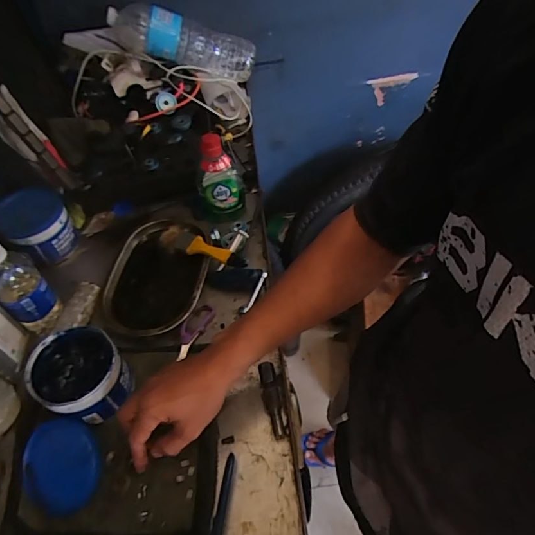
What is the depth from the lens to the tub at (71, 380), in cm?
51.3
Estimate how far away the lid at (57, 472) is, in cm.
47.3
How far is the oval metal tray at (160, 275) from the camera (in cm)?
65.2
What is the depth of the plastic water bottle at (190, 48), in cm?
87.8
